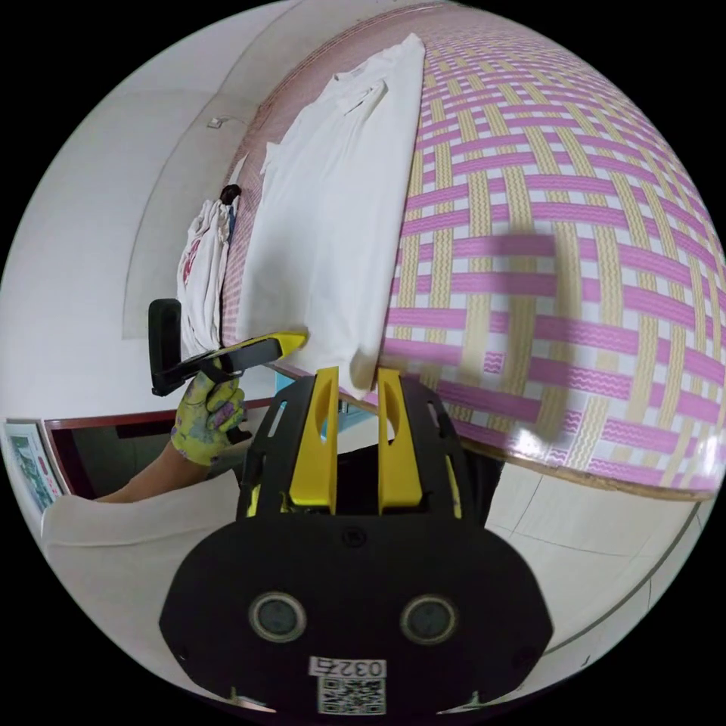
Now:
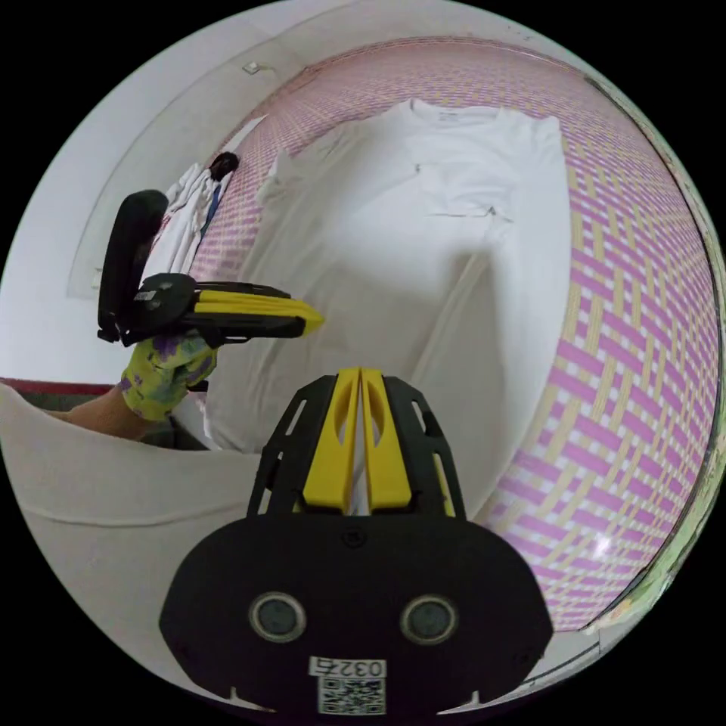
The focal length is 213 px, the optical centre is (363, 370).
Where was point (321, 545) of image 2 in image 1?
on the gripper
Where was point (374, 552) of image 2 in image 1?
on the gripper
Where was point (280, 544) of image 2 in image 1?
on the gripper
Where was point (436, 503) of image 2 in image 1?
on the gripper
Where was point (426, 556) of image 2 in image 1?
on the gripper
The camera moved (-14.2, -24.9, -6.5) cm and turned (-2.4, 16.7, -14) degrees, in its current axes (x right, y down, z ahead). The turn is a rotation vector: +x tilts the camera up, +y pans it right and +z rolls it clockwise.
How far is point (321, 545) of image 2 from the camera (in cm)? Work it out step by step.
Match in image 1: it moves with the camera, so can't triangulate
Estimated depth ≈ 4.1 cm
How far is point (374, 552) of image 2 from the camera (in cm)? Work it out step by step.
Match in image 1: it moves with the camera, so can't triangulate
Estimated depth ≈ 4.0 cm
